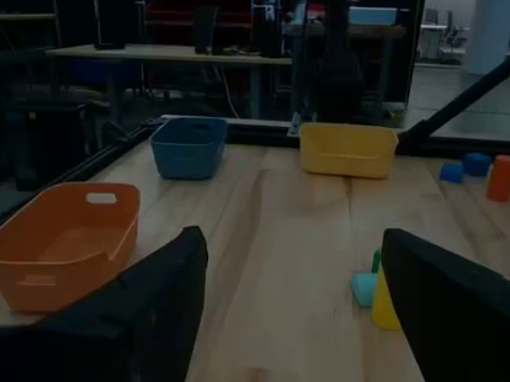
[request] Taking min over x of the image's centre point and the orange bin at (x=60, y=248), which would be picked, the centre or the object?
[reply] The object.
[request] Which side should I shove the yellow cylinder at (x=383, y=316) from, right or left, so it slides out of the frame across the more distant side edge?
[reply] Right.
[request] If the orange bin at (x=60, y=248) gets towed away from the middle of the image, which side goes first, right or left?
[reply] Left.
